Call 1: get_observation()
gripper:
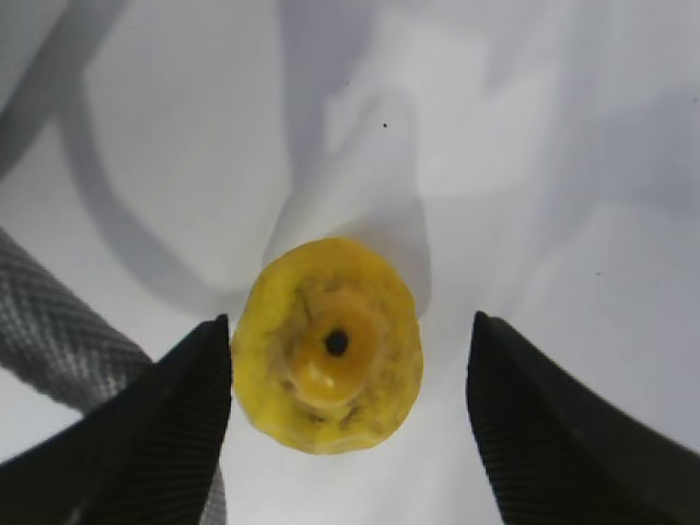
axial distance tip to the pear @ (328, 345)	2.0 cm.
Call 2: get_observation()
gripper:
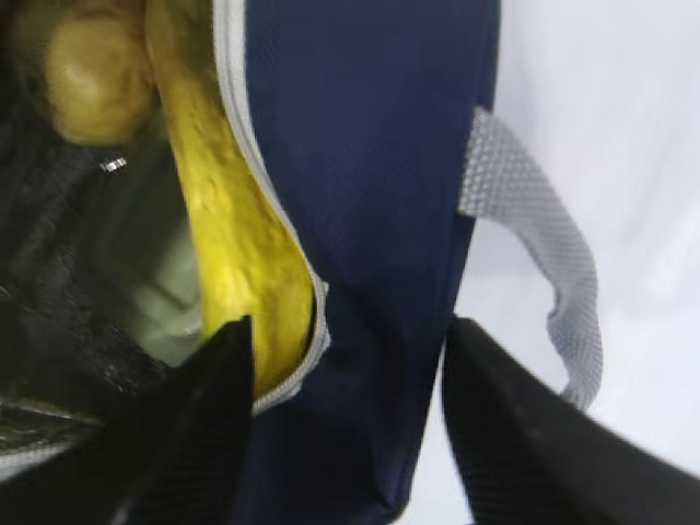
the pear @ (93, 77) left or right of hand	Left.
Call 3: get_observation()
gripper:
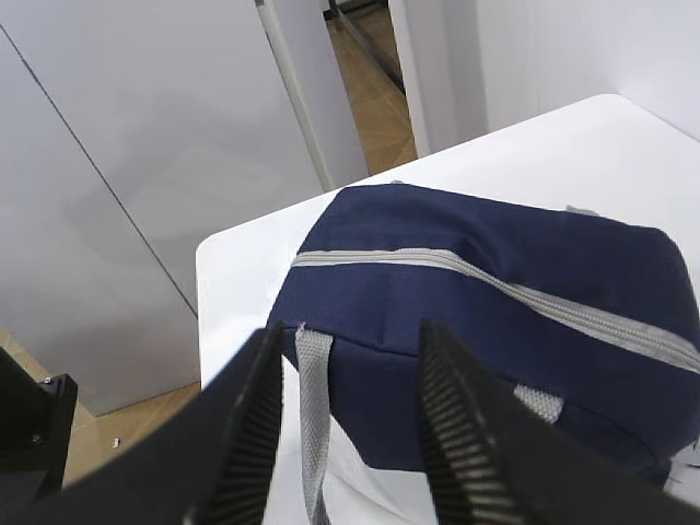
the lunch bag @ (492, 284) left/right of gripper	Right.
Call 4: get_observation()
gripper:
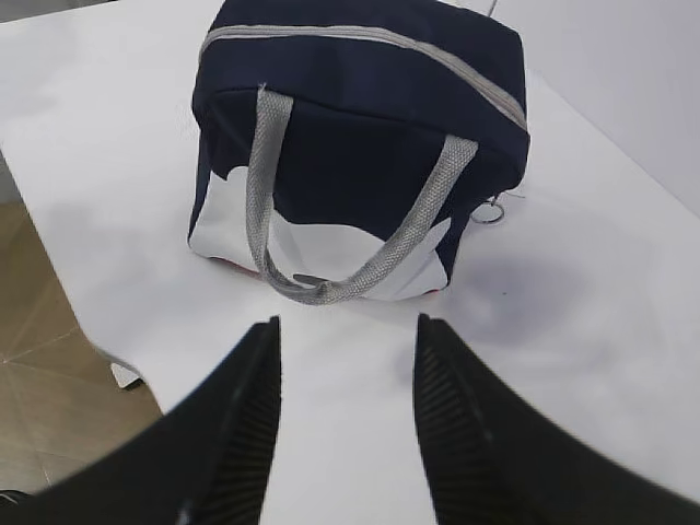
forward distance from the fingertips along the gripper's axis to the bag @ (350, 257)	25.1 cm.
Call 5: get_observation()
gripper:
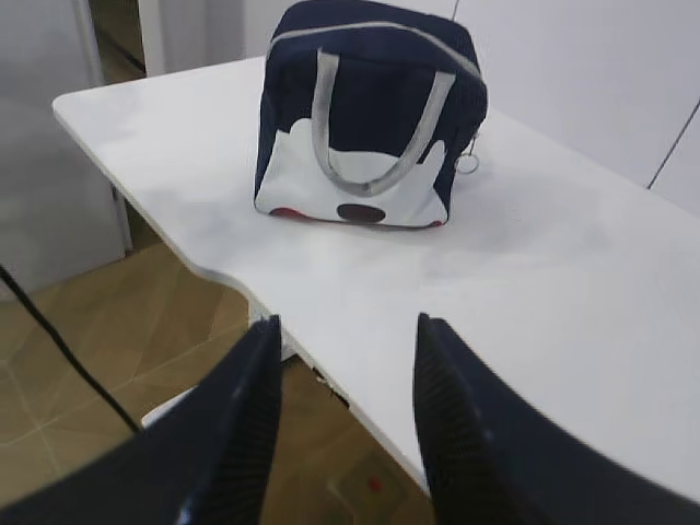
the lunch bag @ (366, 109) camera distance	51.5 cm.
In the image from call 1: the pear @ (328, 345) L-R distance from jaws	0.5 cm left.
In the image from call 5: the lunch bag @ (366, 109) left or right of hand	Right.
